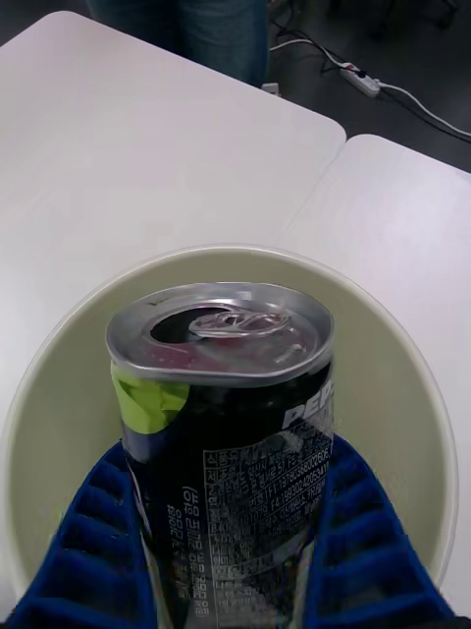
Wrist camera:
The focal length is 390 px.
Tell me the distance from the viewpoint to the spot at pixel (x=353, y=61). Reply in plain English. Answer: The depth is 196.0 cm.
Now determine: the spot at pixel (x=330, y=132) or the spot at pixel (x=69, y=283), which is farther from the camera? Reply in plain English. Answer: The spot at pixel (x=330, y=132), by depth.
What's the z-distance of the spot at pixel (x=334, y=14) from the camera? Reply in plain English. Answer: It's about 213.4 cm away.
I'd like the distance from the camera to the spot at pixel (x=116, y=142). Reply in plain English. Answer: Roughly 56.7 cm.
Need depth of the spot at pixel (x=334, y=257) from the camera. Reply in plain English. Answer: I'd say 48.0 cm.
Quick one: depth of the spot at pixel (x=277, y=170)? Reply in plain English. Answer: Roughly 54.1 cm from the viewpoint.
